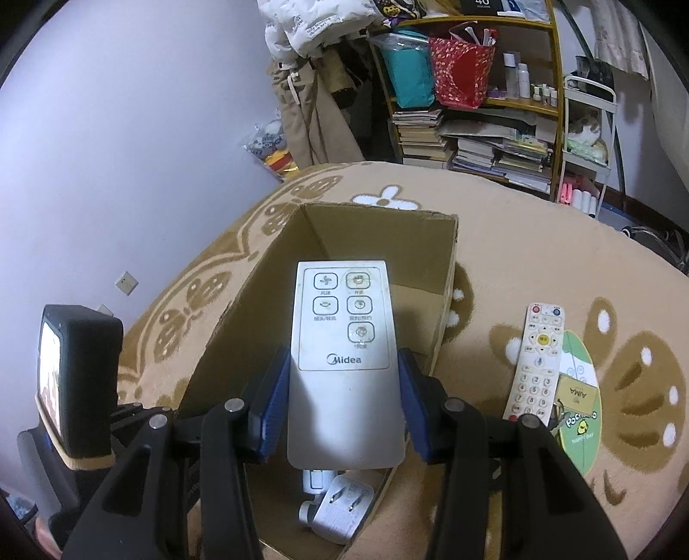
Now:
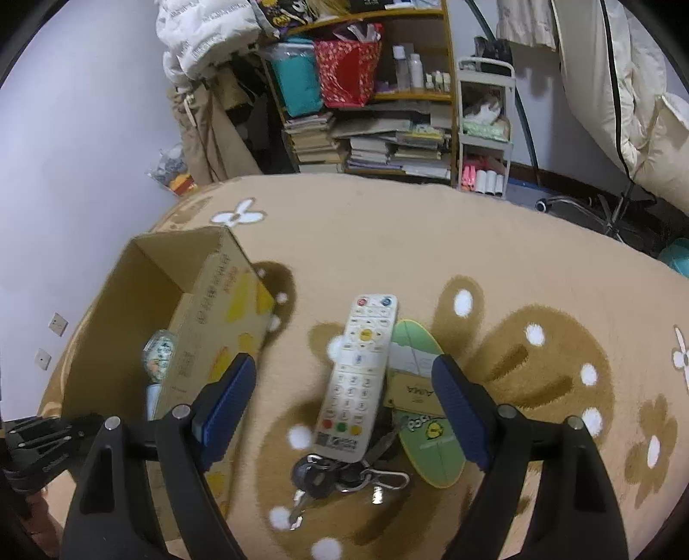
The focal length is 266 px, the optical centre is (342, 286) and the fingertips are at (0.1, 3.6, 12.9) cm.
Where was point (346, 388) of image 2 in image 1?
[529, 386]
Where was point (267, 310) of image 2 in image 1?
[448, 305]
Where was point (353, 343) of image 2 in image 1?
[533, 346]
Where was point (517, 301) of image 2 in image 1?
[637, 326]
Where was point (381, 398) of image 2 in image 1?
[554, 397]
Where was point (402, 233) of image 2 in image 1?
[554, 248]
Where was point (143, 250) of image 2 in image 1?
[309, 218]
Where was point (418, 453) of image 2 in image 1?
[570, 446]
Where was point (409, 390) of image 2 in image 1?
[571, 391]
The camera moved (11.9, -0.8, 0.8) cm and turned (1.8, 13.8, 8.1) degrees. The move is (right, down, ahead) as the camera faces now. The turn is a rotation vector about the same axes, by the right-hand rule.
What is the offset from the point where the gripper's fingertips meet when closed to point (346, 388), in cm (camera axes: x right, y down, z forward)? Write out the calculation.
Same point in image 1: (529, 386)
Lens distortion: too large to triangulate
Estimated depth ≈ 19.2 cm
Right of the camera ≈ 0.3 cm
Down from the camera ≈ 7.7 cm
Offset = (right, down, depth) − fingertips = (0.3, 7.7, 19.2) − (0.1, 3.6, 12.9) = (0.2, 4.1, 6.3) cm
Between the fingers? no
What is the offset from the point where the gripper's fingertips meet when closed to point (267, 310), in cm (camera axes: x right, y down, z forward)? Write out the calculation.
Same point in image 1: (448, 305)
Lens distortion: too large to triangulate
Estimated depth ≈ 25.2 cm
Right of the camera ≈ -7.4 cm
Down from the camera ≈ 2.4 cm
Offset = (right, down, depth) − fingertips = (-7.4, 2.4, 25.2) − (0.1, 3.6, 12.9) = (-7.5, -1.2, 12.3) cm
Between the fingers? no
